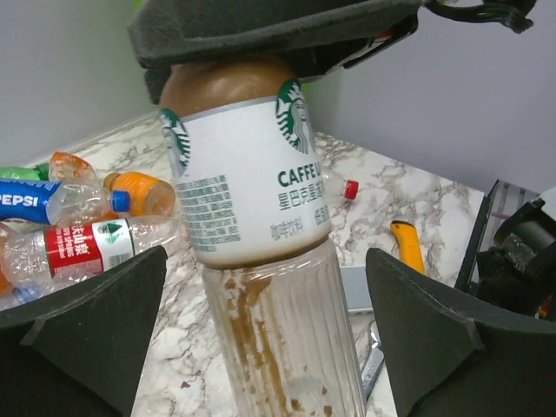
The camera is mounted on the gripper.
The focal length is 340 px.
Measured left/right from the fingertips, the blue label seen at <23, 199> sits 12.6 inches left.
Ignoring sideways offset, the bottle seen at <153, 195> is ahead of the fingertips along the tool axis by 10.1 inches.
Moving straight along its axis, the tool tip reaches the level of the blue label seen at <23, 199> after 8.2 inches.
